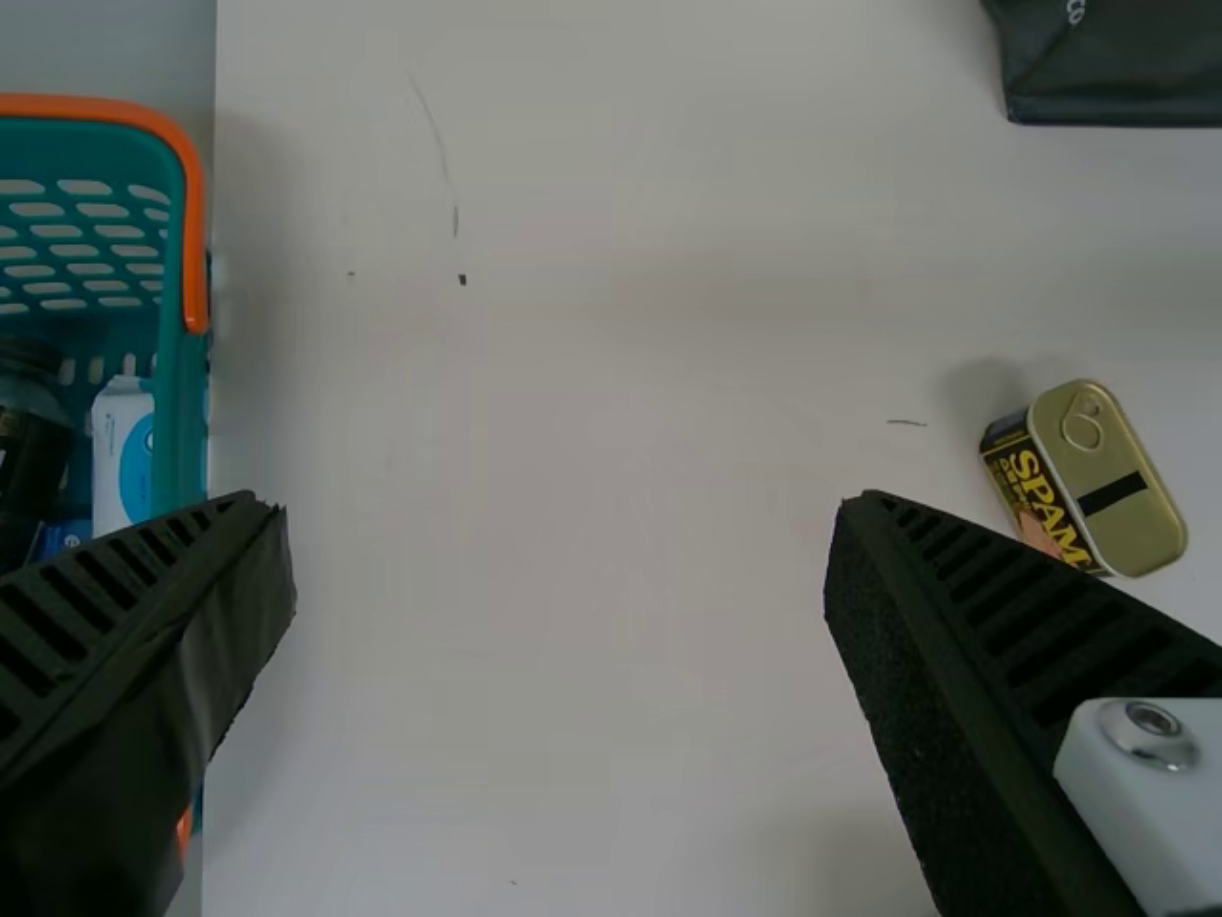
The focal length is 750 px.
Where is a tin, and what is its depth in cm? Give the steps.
Position in the image: (1108, 478)
Endpoints: (1033, 402), (1133, 578)
Size in the image = sqrt((1133 - 1033)^2 + (578 - 402)^2) = 202 px
True size ≈ 9.8 cm
Depth = focal length * true size / size in the image = 750 * 9.8 / 202 = 36.4 cm
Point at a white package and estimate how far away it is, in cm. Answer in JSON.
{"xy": [123, 455], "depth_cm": 44.0}
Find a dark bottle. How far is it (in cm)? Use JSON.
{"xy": [27, 449], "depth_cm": 43.0}
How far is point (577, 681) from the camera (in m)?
0.36
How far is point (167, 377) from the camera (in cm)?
31.2
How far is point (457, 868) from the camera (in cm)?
33.3
